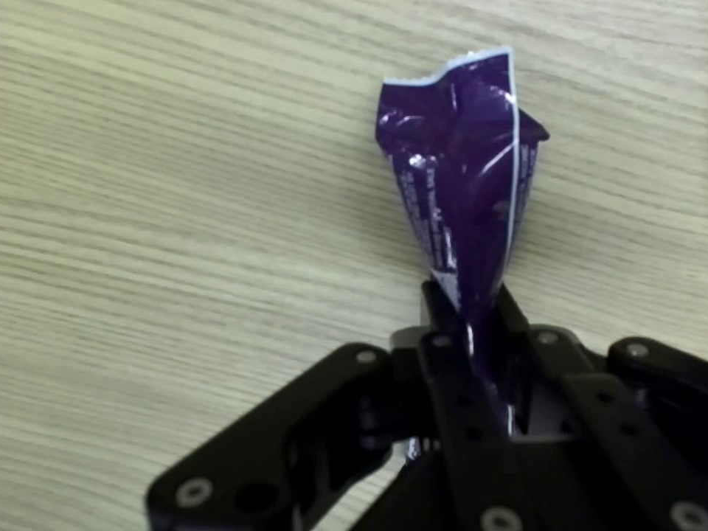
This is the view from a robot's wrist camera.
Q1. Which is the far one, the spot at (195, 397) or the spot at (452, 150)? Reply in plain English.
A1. My answer is the spot at (195, 397).

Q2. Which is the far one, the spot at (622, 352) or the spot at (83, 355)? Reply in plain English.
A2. My answer is the spot at (83, 355).

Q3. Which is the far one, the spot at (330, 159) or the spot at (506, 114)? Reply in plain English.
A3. My answer is the spot at (330, 159).

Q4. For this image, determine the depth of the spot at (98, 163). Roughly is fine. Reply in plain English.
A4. It's 18 centimetres away.

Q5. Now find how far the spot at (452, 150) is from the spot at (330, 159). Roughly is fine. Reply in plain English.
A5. Roughly 5 centimetres.

